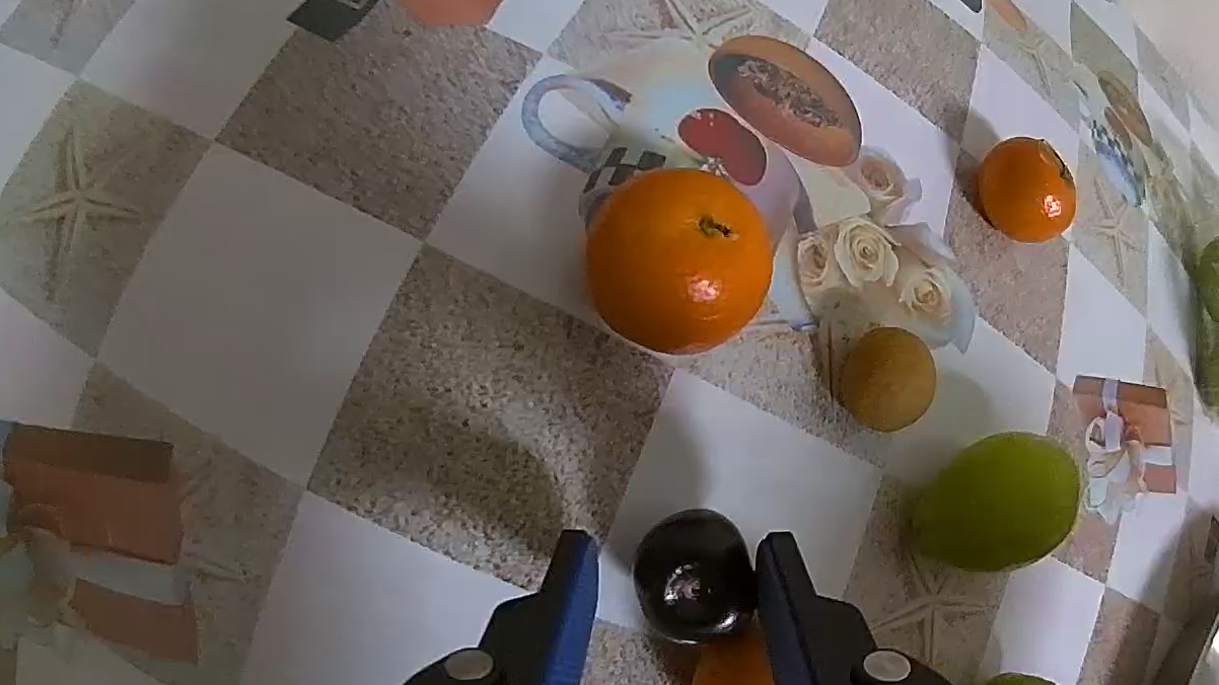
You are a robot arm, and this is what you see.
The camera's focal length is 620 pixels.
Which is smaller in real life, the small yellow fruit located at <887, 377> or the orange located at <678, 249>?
small yellow fruit
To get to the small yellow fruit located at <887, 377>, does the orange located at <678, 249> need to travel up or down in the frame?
down
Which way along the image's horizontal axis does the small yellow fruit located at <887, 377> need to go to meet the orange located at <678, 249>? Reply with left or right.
left
